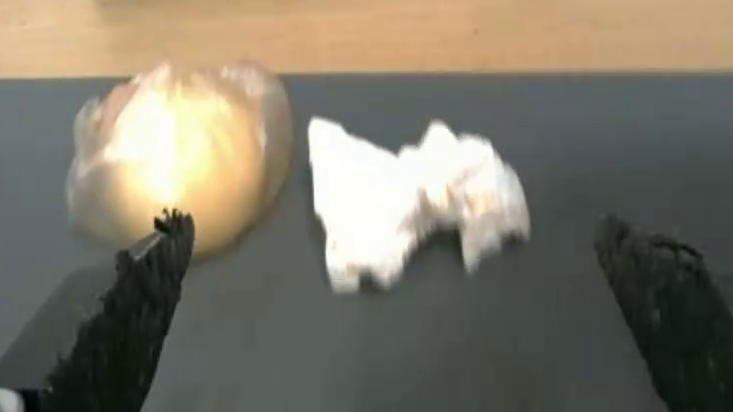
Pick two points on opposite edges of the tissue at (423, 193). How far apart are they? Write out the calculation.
True span: about 9.6 cm
Edges: (313, 206), (521, 183)
Span in the image = sqrt((521 - 313)^2 + (206 - 183)^2) = 209 px
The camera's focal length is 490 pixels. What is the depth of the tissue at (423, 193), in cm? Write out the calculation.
Distance from the camera = focal length * true span / span in the image = 490 * 9.6 / 209 = 22.5 cm
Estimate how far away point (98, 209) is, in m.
0.23
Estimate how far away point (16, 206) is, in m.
0.28
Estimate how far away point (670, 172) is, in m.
0.26
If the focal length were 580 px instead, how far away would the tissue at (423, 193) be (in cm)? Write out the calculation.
Distance from the camera = focal length * true span / span in the image = 580 * 9.6 / 209 = 26.6 cm
